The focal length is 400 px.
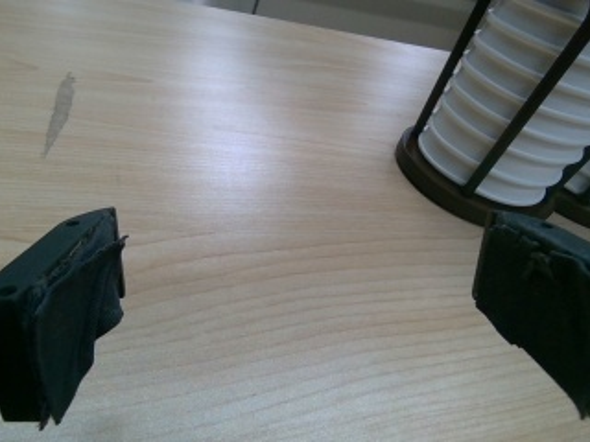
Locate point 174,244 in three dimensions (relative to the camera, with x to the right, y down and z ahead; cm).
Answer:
(-5.3, 1.0, 17.1)

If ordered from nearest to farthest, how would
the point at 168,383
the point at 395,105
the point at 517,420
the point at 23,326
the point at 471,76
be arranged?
the point at 23,326 → the point at 168,383 → the point at 517,420 → the point at 471,76 → the point at 395,105

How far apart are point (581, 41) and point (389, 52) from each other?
0.321m

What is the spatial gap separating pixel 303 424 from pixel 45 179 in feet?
0.502

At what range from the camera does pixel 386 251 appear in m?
0.210

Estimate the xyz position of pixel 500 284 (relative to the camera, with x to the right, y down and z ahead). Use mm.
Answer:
(46, 14, 94)

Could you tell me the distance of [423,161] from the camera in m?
0.268

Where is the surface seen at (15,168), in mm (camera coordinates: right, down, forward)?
(-131, -25, 175)

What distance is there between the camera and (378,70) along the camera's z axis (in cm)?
42.1

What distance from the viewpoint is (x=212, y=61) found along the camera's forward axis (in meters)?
0.325

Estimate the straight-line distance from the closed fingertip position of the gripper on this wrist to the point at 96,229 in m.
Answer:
0.053

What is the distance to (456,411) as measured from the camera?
0.154m

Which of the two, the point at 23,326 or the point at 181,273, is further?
the point at 181,273

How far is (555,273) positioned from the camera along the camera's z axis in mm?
80

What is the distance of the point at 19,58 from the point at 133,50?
3.21 inches

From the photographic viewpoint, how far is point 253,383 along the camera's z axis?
0.448 feet

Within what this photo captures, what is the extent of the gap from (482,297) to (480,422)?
0.080 m

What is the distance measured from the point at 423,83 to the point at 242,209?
1.015 ft

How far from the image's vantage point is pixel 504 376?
0.568 ft

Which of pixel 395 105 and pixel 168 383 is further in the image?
pixel 395 105

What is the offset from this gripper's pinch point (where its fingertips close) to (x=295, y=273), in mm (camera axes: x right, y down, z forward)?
(1, 16, 66)

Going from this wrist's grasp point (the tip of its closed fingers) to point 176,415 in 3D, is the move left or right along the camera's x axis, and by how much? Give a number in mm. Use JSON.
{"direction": "left", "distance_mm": 36}

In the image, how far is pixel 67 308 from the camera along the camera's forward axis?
6.7 centimetres

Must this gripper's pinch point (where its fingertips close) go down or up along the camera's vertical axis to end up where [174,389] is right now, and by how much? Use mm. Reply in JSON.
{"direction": "down", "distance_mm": 47}

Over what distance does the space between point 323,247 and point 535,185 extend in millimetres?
137

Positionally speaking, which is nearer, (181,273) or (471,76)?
(181,273)

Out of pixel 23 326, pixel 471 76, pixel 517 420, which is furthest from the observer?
pixel 471 76
